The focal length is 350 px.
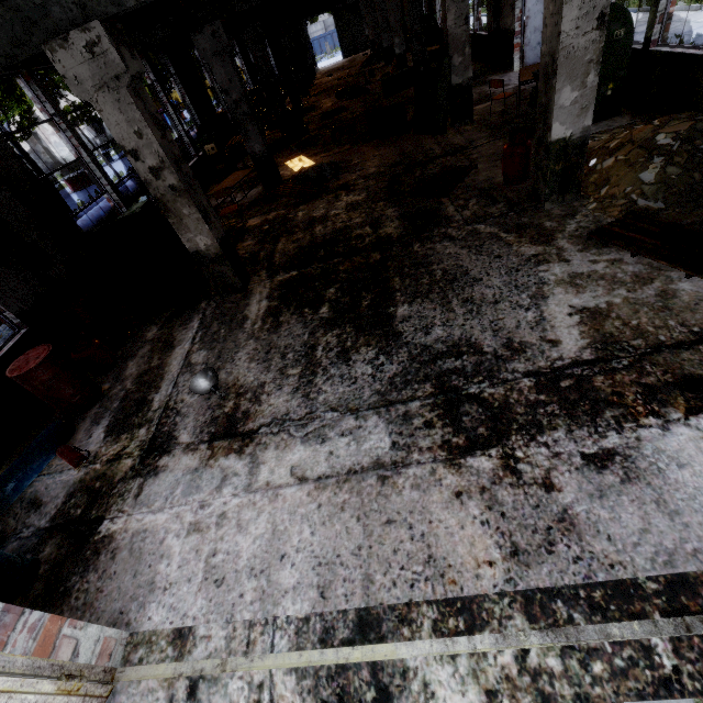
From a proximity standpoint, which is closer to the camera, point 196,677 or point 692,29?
point 196,677

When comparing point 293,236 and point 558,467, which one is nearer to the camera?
point 558,467

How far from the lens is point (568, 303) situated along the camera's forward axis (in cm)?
425

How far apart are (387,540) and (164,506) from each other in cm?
250

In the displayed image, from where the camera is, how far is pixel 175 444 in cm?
445

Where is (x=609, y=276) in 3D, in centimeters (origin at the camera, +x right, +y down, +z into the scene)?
(321, -94, 439)

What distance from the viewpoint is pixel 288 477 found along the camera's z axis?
366 centimetres

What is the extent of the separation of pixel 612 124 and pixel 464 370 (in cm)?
742

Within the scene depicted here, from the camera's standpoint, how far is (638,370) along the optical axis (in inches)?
134

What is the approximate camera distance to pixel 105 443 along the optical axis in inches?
190

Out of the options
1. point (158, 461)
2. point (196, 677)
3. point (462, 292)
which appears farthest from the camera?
point (462, 292)

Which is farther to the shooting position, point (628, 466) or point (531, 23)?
point (531, 23)

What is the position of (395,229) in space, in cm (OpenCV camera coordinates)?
(87, -239, 687)

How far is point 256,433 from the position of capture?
165 inches

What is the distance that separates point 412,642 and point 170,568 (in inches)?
90.8

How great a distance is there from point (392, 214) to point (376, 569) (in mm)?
6505

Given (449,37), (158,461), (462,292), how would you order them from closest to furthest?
1. (158,461)
2. (462,292)
3. (449,37)

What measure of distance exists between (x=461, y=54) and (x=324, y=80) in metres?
24.2

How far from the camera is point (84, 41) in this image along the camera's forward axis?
425 centimetres

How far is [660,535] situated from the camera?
8.16 feet

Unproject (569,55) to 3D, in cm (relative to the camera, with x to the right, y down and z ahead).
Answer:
(279, -379, 450)

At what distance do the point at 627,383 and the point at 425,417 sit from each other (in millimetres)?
1919

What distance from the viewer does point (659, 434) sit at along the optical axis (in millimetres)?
2949
